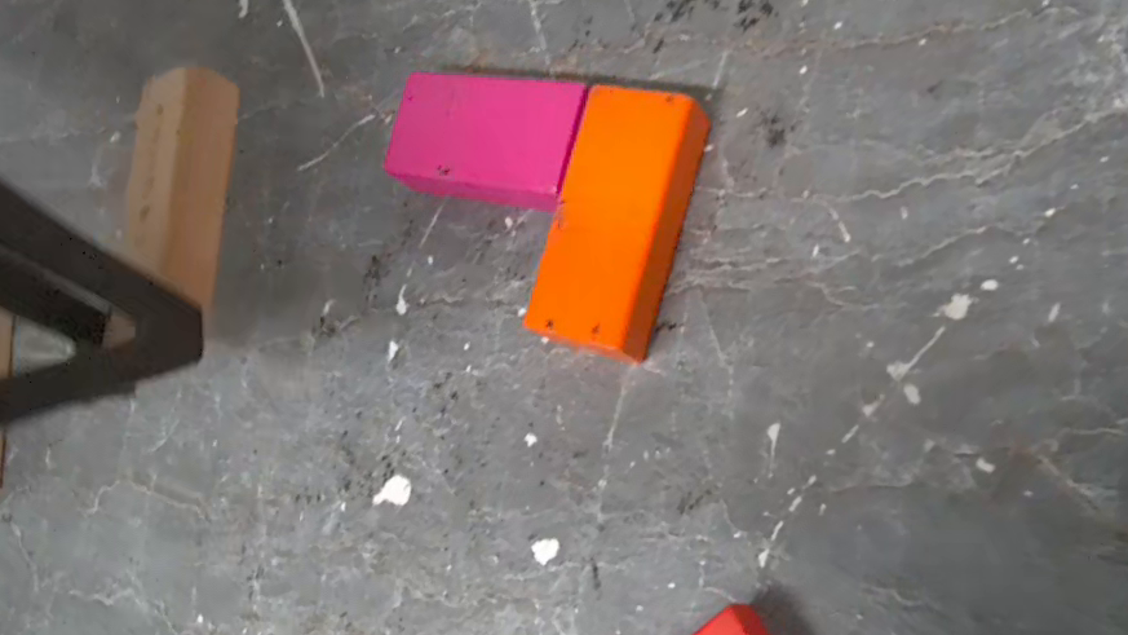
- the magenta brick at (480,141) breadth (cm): 3.1
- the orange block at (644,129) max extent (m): 0.060
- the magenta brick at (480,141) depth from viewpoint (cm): 23.0
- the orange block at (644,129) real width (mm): 31
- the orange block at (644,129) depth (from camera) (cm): 21.1
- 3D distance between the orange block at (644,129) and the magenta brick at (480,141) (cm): 4.8
